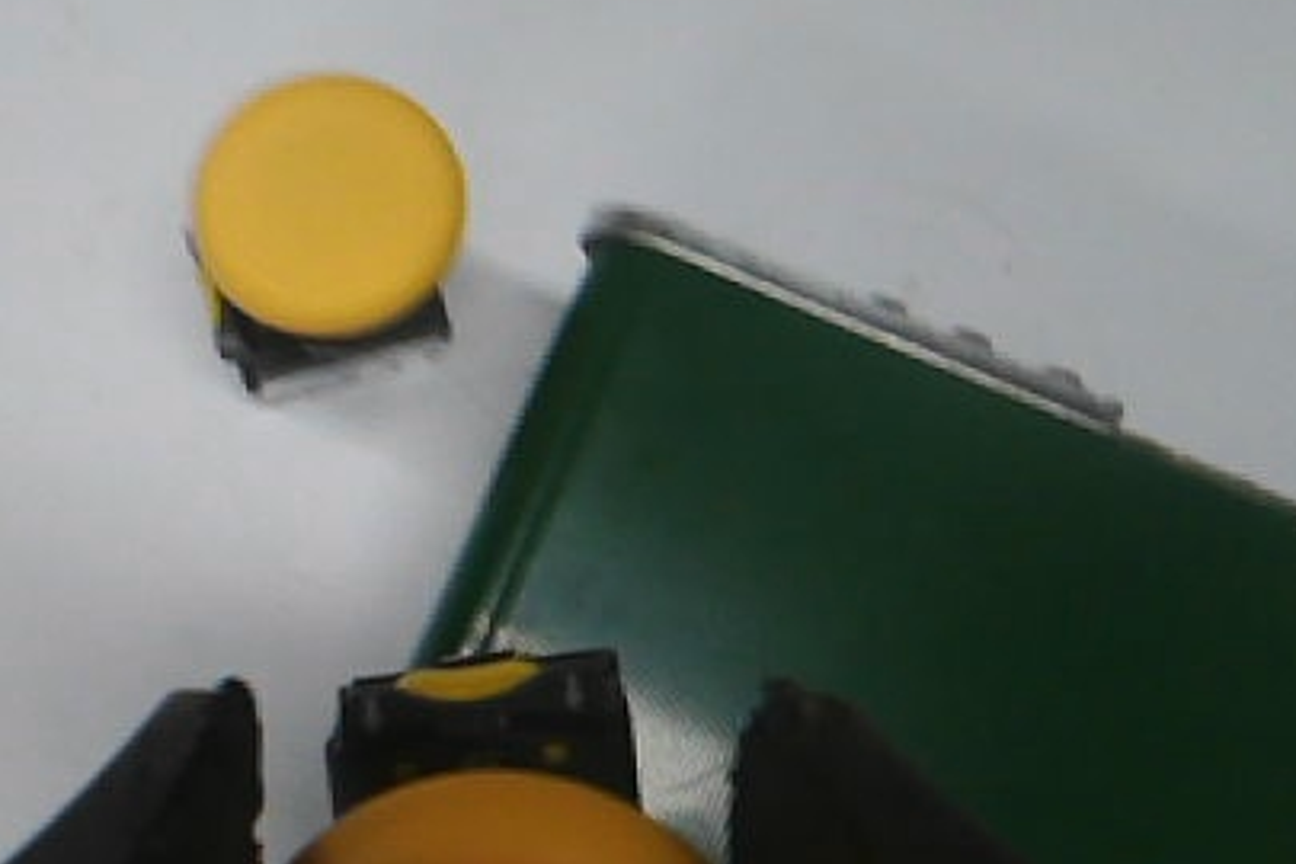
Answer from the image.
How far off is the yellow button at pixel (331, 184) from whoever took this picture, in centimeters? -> roughly 21.8cm
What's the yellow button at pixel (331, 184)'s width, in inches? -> roughly 1.5in
